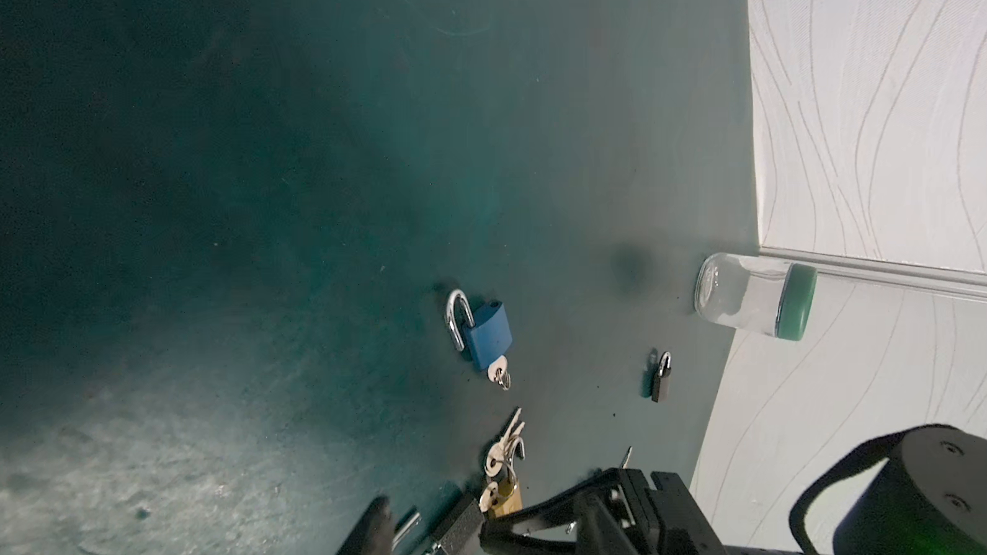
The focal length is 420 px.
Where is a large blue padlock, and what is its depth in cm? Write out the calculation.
Location: (487, 327)
Edges: (451, 335), (507, 320)
Span in pixels = sqrt((507 - 451)^2 + (335 - 320)^2) = 58 px
Physical span ≈ 3.0 cm
Distance = focal length * physical span / span in pixels = 420 * 3.0 / 58 = 21.7 cm
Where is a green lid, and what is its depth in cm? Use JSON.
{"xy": [801, 276], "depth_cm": 45.3}
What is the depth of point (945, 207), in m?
0.604
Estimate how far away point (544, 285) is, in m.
0.258
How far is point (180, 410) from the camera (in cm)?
12.2
